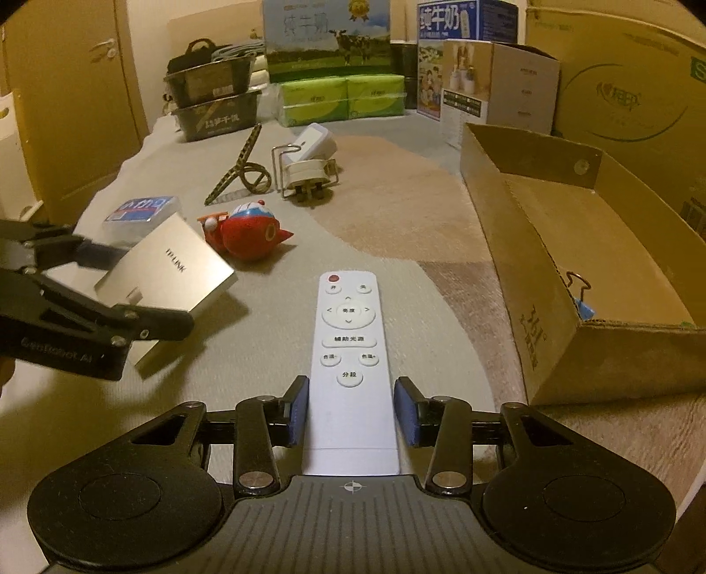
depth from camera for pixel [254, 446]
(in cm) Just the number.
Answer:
6.8
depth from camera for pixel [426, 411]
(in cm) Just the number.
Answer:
9.5
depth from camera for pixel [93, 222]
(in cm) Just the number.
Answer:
35.4
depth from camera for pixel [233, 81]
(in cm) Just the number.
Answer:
54.1
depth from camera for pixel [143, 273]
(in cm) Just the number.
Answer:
18.8
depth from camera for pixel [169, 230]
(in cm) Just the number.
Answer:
20.4
